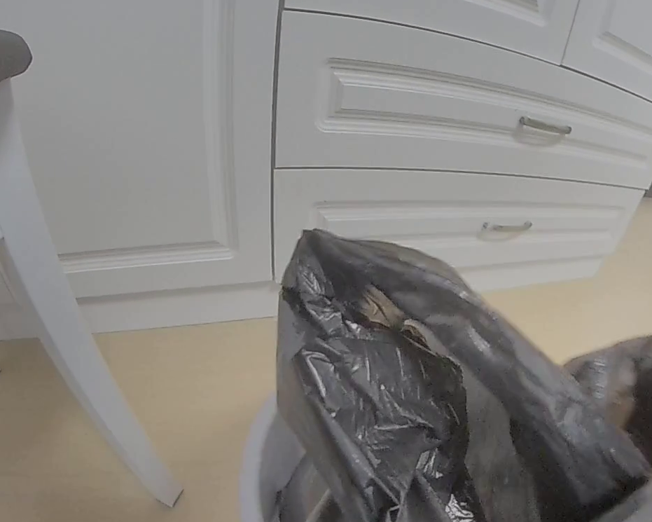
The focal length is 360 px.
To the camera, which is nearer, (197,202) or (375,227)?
(197,202)

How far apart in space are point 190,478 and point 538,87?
690mm

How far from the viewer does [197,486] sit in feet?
1.220

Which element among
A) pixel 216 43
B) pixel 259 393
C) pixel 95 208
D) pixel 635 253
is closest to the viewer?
pixel 216 43

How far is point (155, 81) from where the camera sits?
0.357m

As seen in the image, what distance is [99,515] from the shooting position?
32.6 centimetres

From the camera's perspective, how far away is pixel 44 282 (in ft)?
0.582

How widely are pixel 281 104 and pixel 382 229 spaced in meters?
0.233

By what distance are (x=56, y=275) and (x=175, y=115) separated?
10.29 inches

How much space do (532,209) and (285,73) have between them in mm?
471

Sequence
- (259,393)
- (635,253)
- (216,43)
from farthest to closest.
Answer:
(635,253) → (259,393) → (216,43)

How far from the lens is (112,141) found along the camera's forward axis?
1.251 ft

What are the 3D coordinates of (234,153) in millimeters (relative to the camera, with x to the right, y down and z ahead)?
(-110, -128, 425)

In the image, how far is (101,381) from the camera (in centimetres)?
23.1

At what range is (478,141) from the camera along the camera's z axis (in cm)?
47.9

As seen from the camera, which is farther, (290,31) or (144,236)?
(144,236)

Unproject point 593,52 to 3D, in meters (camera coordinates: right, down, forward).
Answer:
(0.395, -0.328, 0.419)

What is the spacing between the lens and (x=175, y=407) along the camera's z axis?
456mm

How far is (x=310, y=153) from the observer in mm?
446

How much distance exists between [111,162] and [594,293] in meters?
0.965

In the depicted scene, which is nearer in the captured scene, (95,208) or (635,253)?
(95,208)

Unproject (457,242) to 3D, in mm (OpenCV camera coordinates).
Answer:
(221, -34, 587)

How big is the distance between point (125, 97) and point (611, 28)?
672 mm
